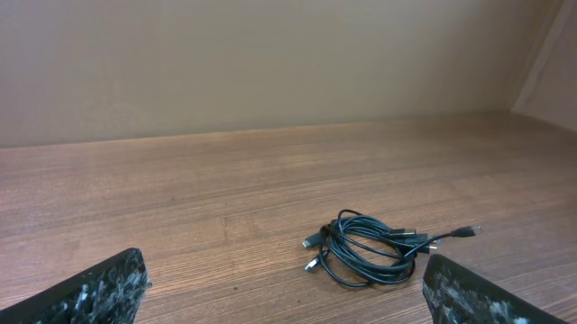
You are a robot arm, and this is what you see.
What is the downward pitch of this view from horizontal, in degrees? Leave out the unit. 29
